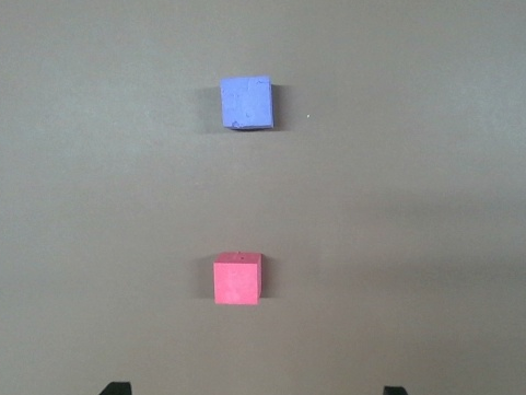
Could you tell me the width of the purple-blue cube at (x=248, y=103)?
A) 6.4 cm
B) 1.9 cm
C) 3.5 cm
A
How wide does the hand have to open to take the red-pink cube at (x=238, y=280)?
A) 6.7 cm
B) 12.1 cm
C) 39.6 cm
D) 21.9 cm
A
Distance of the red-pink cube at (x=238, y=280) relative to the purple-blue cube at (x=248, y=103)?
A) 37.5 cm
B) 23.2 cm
B
